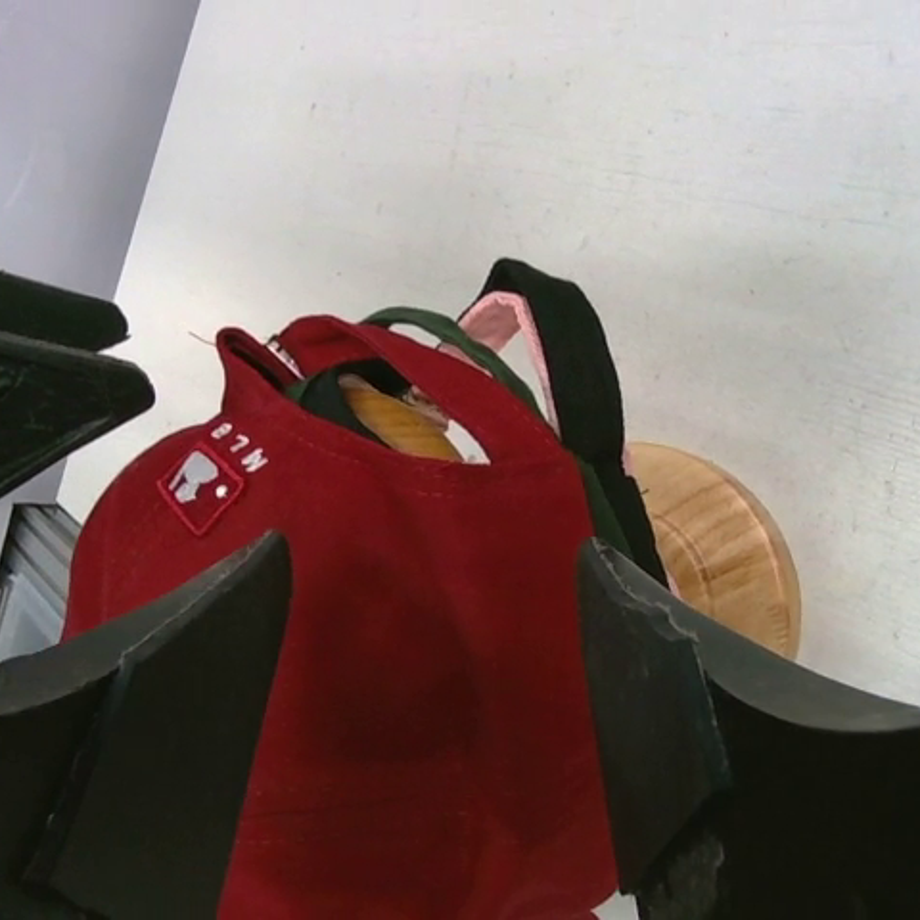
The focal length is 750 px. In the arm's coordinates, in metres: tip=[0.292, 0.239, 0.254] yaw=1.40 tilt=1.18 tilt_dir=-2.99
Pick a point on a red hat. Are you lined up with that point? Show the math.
Red hat: pixel (426, 786)
Spot straight below the gripper: (461, 557)
Gap right in the image ≈ -0.009 m
Gap up in the image ≈ -0.047 m
Image right, in the arm's axes = (cos(yaw), sin(yaw)) = (cos(1.40), sin(1.40)) = (0.170, 0.985)
Image up, in the arm's axes = (-sin(yaw), cos(yaw)) = (-0.985, 0.170)
Move = gap right * image right + gap up * image up = -0.009 * (0.170, 0.985) + (-0.047) * (-0.985, 0.170) = (0.045, -0.017) m
New position = tip + move = (0.292, 0.239) + (0.045, -0.017) = (0.337, 0.222) m
Distance to move = sqrt(0.045^2 + (-0.017)^2) = 0.048 m
Lined up (within 0.02 m)? 0.048 >= 0.02, so no
